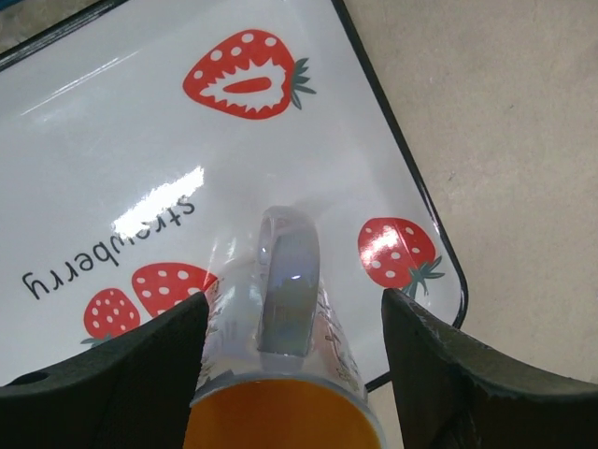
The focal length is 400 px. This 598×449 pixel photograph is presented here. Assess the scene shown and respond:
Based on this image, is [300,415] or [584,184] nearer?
[300,415]

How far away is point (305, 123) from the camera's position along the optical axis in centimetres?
22.8

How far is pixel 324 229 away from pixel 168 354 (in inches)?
5.96

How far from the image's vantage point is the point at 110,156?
0.733ft

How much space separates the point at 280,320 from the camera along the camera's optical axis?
0.451 ft

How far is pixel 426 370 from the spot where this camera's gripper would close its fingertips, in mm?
65

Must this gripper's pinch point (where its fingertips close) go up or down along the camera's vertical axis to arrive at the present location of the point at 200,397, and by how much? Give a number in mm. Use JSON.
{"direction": "down", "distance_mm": 26}

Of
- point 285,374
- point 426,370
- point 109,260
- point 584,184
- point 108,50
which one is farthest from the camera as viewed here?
point 584,184

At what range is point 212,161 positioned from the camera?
0.751 ft

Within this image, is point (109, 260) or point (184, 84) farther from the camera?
point (109, 260)

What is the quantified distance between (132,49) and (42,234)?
4.47 inches

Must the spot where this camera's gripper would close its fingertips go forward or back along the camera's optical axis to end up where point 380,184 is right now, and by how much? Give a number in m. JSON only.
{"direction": "forward", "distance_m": 0.092}

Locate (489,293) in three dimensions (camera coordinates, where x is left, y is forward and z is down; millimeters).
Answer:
(-132, 271, 48)

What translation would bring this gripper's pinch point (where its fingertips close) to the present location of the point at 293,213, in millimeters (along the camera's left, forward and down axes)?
(3, 90, -33)

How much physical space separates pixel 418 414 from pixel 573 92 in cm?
24.1

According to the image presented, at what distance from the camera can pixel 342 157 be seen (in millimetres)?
235

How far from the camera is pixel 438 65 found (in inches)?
9.07

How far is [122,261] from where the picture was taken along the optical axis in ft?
0.783

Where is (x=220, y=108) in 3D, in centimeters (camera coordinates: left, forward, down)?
(4.3, 22.2, -6.3)

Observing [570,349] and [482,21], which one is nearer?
[482,21]

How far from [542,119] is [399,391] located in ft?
0.694

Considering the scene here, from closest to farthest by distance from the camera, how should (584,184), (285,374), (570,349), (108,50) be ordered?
(285,374) < (108,50) < (584,184) < (570,349)

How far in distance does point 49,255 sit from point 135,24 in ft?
0.444

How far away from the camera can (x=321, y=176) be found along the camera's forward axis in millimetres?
237

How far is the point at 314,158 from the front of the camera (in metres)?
0.234

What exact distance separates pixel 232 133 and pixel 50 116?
0.306 feet

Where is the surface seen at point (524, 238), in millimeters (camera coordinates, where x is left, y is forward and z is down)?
(-153, 264, 10)
